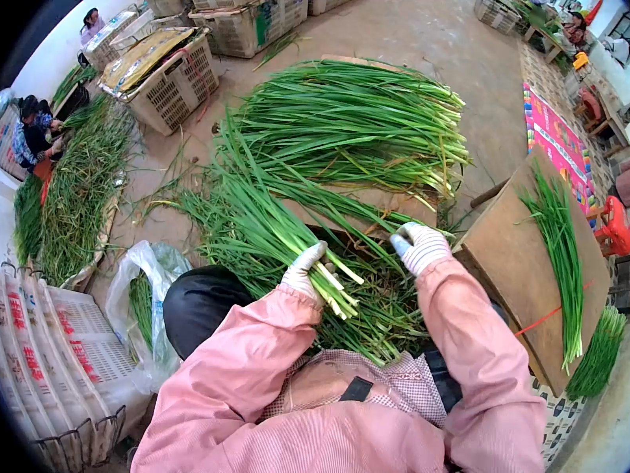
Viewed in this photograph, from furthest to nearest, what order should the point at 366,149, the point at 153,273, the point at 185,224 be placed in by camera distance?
the point at 185,224 → the point at 153,273 → the point at 366,149

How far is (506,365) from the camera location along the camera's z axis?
196 millimetres

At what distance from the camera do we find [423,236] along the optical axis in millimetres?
354

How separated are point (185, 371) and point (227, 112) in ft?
1.66

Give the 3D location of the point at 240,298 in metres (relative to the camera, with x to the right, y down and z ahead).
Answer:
(-0.135, 0.110, 0.414)

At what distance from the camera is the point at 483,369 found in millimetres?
214

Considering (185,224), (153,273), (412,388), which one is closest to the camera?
(412,388)

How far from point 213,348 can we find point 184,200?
759mm

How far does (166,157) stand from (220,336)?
1007 millimetres

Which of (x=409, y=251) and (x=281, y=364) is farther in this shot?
(x=409, y=251)

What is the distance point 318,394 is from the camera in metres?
0.32

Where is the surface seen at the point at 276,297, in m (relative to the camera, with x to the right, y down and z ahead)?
(-0.056, 0.087, 0.337)

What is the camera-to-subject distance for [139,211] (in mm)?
868

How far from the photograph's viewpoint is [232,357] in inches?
10.73

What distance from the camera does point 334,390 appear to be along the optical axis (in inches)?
12.43

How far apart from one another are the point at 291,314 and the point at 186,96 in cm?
116.3

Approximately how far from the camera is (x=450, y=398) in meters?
0.31

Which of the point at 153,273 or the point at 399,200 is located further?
the point at 153,273

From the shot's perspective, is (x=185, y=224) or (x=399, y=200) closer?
(x=399, y=200)

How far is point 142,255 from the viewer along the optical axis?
0.67 meters

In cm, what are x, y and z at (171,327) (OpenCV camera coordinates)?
(-23.0, 14.1, 31.5)

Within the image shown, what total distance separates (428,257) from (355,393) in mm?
235

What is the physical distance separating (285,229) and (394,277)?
0.30m
